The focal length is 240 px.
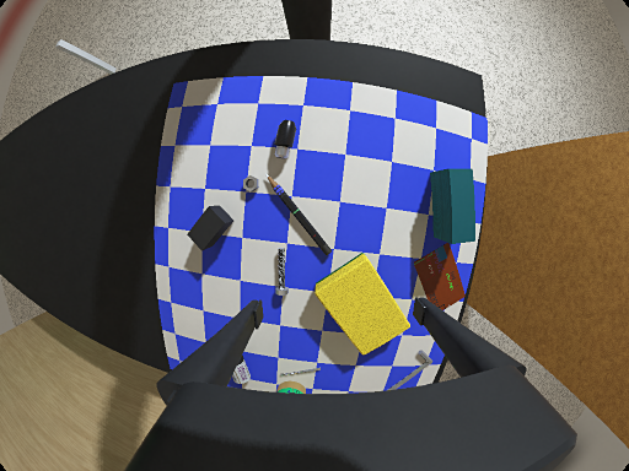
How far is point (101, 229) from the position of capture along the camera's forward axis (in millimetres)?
285

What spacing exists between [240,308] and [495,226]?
0.770 meters

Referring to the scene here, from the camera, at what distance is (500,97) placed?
0.837 m

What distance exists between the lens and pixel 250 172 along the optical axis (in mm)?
265

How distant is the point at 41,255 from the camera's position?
303mm

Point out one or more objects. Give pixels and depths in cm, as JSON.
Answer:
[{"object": "bolt", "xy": [281, 274], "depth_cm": 27.1}, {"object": "plug", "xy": [285, 139], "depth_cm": 23.9}, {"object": "sponge", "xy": [361, 304], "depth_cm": 25.2}, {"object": "nut", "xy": [246, 183], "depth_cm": 26.1}, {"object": "card", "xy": [440, 277], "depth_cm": 27.6}, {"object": "pencil", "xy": [300, 216], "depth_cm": 26.3}]

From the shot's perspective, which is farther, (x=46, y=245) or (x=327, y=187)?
(x=46, y=245)

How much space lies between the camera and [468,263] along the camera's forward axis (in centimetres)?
27.3

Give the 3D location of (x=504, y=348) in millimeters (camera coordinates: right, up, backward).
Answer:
(1170, -700, -1048)

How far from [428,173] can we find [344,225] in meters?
0.119

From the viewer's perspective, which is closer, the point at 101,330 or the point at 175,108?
the point at 175,108

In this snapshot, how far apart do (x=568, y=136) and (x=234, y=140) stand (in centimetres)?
188.3

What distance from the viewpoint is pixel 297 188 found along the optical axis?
26.6 centimetres

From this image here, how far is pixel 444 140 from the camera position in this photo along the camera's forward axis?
251 millimetres

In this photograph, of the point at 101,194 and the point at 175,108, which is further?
the point at 101,194

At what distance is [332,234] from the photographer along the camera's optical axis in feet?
0.896

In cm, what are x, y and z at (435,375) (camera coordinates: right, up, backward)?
(19.0, -22.1, -30.2)

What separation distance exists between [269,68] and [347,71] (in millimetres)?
95
